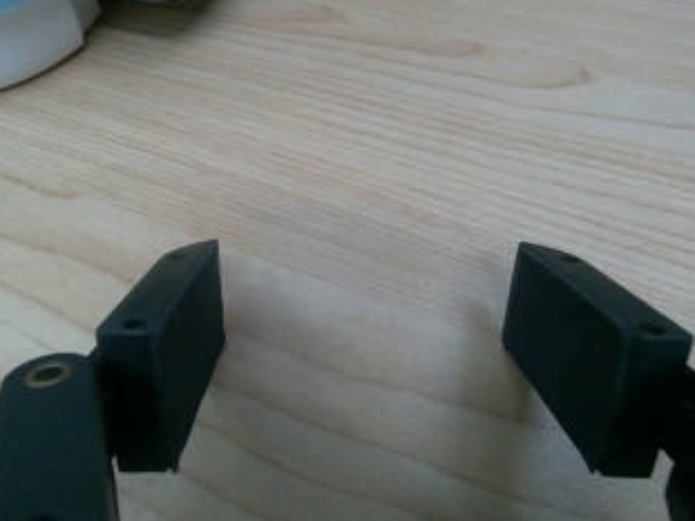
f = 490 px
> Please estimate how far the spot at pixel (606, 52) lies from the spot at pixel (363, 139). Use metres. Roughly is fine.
Approx. 0.09 m
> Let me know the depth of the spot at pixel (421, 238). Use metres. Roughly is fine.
Approx. 0.12 m
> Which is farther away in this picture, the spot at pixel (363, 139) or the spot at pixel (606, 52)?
The spot at pixel (606, 52)
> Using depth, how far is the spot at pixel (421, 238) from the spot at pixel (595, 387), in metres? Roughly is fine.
Approx. 0.06 m
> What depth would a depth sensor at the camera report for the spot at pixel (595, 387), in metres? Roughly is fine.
Approx. 0.07 m
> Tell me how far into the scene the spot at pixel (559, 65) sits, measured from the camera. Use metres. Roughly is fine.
Approx. 0.15 m
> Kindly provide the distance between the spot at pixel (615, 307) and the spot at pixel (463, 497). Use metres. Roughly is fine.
Approx. 0.05 m
